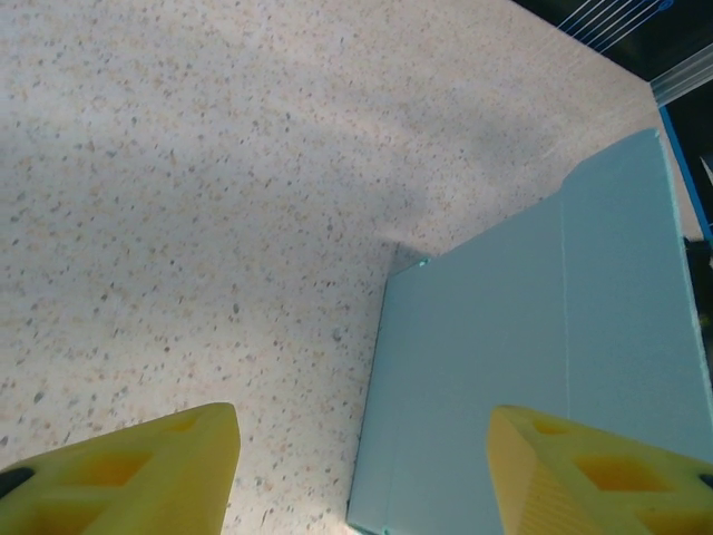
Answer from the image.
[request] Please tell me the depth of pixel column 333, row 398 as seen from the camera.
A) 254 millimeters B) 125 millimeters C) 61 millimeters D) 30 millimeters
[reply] A) 254 millimeters
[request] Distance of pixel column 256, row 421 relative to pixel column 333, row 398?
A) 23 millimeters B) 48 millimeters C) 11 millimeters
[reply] B) 48 millimeters
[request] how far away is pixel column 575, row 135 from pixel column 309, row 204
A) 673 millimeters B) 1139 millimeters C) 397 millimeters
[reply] C) 397 millimeters
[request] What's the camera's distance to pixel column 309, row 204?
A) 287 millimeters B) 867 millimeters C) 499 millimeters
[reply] A) 287 millimeters
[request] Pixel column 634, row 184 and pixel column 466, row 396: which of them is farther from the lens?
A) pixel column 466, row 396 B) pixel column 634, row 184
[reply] A) pixel column 466, row 396
